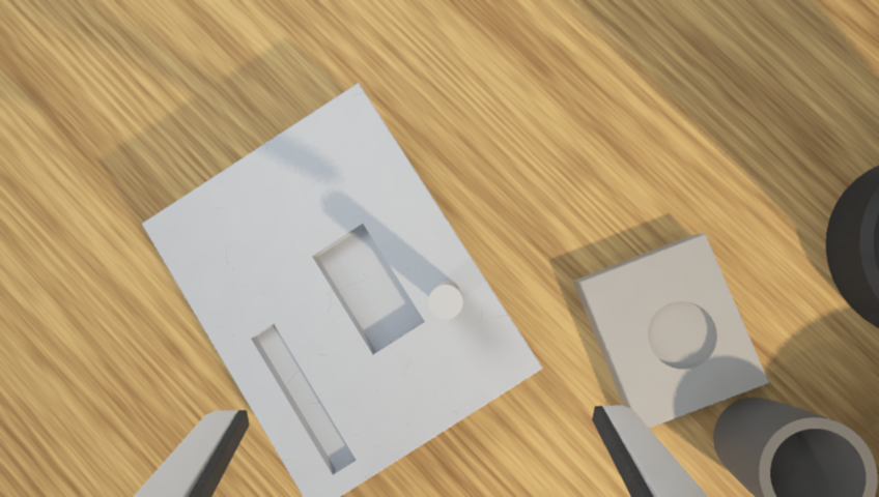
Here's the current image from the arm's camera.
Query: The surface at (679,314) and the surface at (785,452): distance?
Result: 3 in
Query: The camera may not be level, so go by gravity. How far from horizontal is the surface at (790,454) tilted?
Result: 1°
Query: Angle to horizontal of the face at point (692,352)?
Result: 0°
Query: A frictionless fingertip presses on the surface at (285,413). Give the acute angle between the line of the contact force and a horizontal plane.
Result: 90°
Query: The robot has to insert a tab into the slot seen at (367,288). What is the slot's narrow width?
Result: 1 in
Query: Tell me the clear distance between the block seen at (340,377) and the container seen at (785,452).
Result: 4 in
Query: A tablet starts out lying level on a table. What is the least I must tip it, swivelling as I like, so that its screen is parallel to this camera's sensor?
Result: 3°
